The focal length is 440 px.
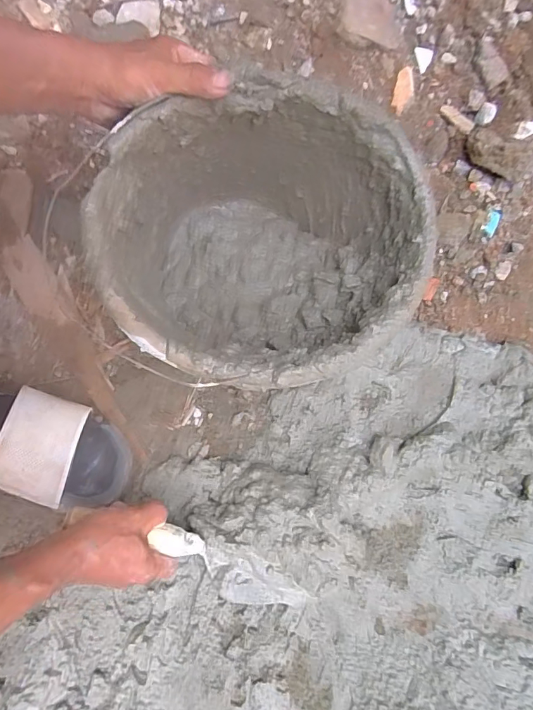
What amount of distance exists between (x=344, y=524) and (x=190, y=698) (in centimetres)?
23.5

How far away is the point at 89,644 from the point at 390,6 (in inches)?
34.81

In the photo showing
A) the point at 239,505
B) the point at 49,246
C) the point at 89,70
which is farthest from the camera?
the point at 49,246

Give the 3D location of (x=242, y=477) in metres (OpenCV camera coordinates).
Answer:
(-0.027, 0.138, 0.501)

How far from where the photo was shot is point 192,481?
1.644 feet

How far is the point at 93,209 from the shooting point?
0.34 m

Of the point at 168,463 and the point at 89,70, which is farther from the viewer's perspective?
the point at 168,463

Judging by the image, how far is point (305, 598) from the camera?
0.48 meters

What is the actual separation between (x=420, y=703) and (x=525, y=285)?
1.649ft

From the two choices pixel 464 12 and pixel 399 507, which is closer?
pixel 399 507

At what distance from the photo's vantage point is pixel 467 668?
474mm

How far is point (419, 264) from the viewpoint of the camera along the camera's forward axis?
1.303ft

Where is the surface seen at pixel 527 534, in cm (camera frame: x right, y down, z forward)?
(30.3, 20.8, 51.5)

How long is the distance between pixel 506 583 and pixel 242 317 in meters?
0.42

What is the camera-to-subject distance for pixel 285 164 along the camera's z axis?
1.534ft

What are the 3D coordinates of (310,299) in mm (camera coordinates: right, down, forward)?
(46, -58, 467)

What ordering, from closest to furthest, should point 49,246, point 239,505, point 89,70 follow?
1. point 89,70
2. point 239,505
3. point 49,246

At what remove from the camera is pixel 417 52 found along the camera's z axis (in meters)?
0.62

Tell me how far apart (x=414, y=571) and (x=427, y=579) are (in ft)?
0.05

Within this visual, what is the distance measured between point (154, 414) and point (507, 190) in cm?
55.2

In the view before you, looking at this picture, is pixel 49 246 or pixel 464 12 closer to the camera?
pixel 49 246

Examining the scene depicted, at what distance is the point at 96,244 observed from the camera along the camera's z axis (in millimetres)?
338

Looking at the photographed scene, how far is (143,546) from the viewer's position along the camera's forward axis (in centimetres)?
40.6
